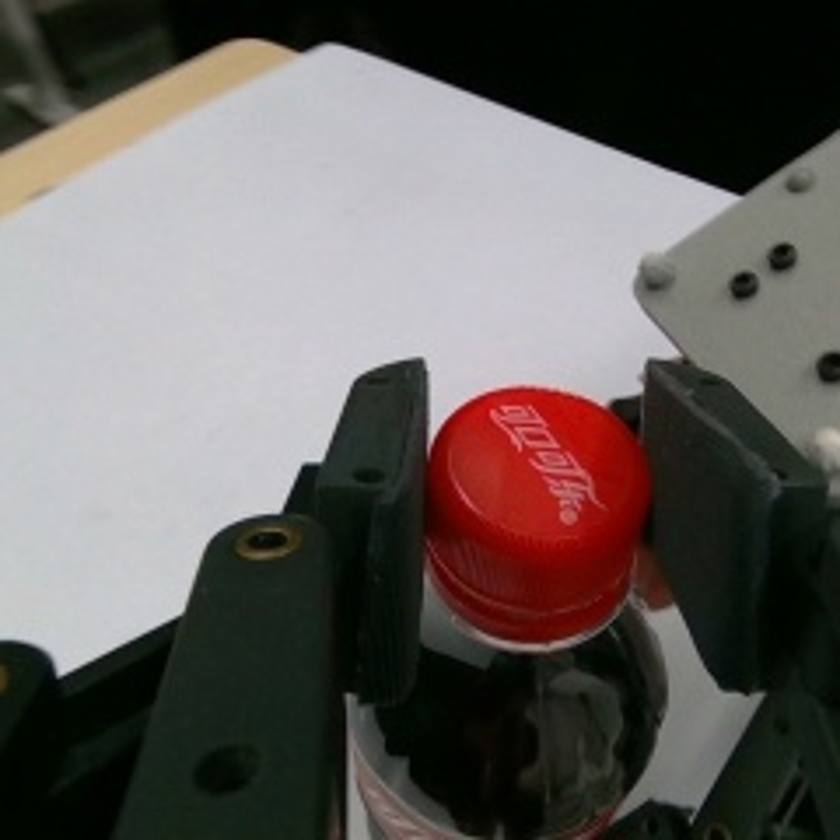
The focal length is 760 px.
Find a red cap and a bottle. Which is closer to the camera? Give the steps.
Red cap: pixel (537, 467), depth: about 9.8 cm
Bottle: pixel (505, 754), depth: about 12.9 cm
Comparison: 9.8 < 12.9
Closer to the camera: red cap
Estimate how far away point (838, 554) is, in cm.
7.1
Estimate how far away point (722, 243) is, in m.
0.13
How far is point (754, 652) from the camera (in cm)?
8.3
